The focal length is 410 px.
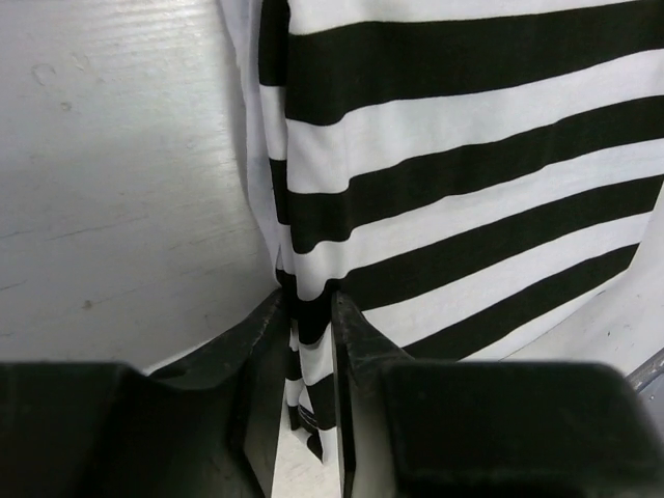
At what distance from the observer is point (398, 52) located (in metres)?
0.12

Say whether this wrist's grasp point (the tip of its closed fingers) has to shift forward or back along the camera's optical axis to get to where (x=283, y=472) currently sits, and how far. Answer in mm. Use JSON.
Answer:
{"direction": "forward", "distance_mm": 58}

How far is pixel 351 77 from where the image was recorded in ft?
0.37

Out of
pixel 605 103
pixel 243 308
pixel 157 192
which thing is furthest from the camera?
pixel 605 103

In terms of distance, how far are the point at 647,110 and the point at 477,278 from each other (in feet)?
0.37

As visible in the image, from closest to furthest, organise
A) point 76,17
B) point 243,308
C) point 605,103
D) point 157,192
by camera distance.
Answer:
point 76,17
point 157,192
point 243,308
point 605,103

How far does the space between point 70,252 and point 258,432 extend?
6.7cm

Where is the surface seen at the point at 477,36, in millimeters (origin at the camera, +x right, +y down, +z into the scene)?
(48, -68, 127)

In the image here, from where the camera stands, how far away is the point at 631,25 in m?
0.16

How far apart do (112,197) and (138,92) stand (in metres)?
0.03

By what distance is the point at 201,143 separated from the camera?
0.359ft

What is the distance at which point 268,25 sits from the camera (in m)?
0.10

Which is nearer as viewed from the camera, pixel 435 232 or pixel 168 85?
pixel 168 85

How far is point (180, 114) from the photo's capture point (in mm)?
103

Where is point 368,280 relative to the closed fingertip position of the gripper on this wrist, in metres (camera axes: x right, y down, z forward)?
(0.022, -0.007, 0.001)

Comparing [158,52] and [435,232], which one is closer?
[158,52]

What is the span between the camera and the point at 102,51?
8.9cm

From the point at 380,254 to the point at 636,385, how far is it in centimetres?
68.4

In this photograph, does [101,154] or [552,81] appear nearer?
[101,154]

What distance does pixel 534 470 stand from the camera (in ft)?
0.10

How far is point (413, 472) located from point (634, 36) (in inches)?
8.18

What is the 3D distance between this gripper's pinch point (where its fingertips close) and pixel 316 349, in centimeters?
1.9

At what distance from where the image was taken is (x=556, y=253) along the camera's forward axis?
0.20 metres

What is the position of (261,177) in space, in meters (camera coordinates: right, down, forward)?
(-0.018, -0.022, 0.120)

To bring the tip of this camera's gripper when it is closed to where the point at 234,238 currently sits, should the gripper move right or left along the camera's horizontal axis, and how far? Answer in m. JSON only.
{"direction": "left", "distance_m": 0.023}

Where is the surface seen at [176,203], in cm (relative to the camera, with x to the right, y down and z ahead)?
(-4.1, -1.4, 11.4)

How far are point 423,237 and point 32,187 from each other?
122 millimetres
